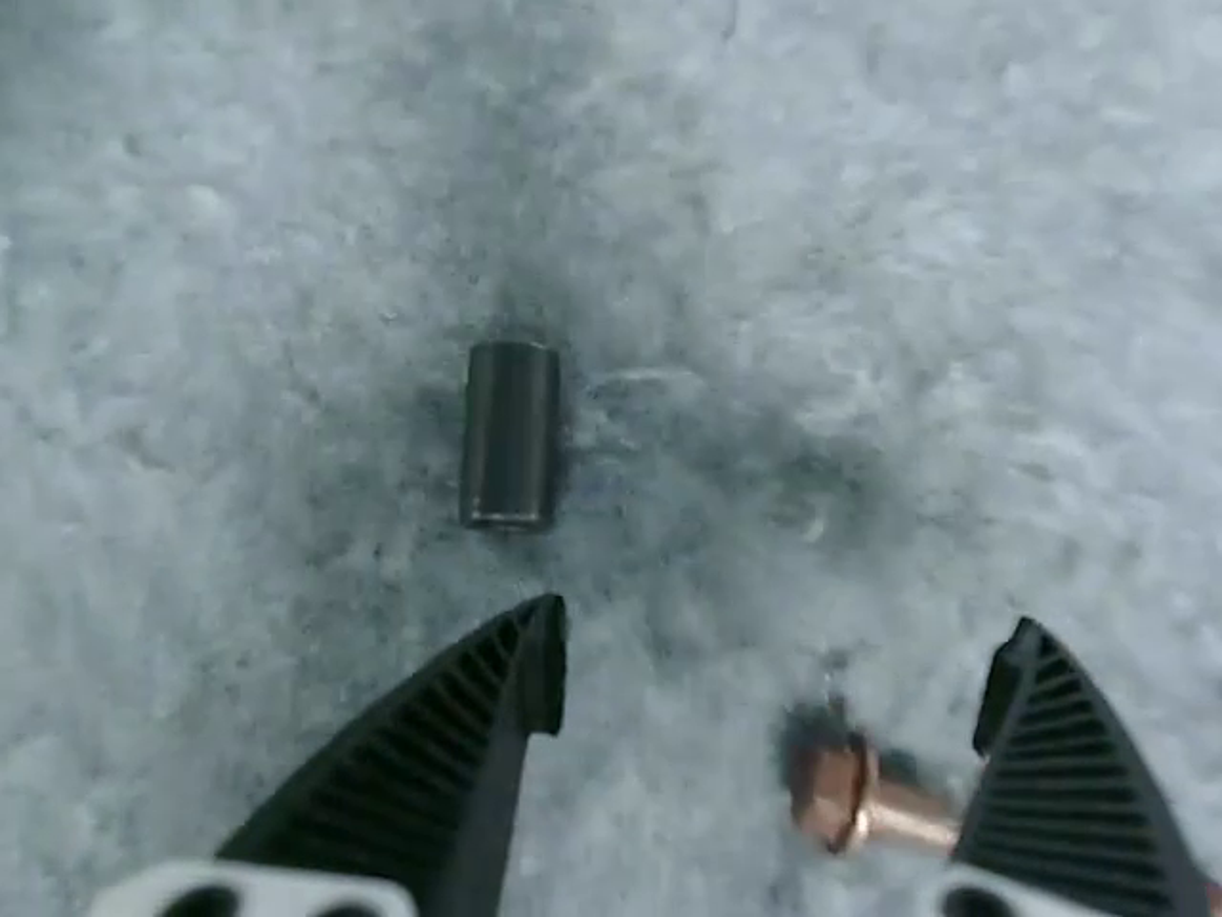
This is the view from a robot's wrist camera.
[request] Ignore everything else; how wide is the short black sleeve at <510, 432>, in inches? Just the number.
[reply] 0.7
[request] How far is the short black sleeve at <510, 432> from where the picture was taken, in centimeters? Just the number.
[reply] 15.6
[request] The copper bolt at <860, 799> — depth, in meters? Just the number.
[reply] 0.139
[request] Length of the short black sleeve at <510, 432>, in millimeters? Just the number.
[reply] 35
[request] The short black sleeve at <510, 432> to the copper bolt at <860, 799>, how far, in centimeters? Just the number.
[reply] 8.5
